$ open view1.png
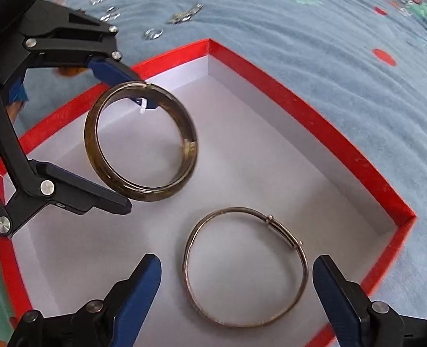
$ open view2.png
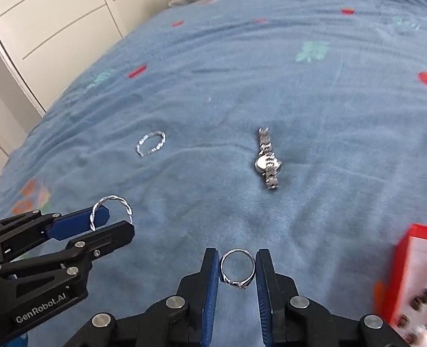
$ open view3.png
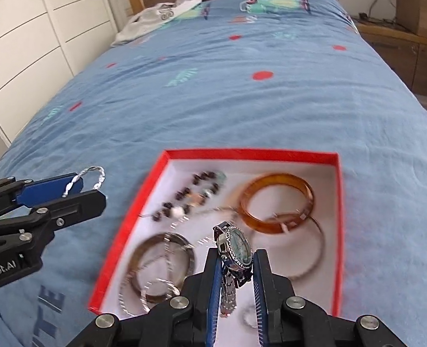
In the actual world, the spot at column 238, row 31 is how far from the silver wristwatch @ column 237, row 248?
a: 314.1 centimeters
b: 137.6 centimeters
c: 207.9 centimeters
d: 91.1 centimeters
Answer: d
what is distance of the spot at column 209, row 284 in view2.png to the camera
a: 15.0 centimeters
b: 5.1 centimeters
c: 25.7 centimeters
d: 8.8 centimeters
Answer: d
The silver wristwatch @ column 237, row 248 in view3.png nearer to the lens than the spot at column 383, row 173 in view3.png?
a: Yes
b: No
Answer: a
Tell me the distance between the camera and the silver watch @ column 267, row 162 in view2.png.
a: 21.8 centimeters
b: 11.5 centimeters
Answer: a
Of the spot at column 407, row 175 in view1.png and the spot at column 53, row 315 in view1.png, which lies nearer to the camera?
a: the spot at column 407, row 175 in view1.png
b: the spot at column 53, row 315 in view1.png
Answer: b
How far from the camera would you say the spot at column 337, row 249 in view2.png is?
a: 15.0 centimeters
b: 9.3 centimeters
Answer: a
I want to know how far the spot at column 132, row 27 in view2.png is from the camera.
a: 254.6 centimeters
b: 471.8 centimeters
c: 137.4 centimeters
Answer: c
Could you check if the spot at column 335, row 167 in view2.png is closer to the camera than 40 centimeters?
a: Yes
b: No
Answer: a
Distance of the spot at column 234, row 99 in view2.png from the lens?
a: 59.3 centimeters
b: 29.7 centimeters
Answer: b
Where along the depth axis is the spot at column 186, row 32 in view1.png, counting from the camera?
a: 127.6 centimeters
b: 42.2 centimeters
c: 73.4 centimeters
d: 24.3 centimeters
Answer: d
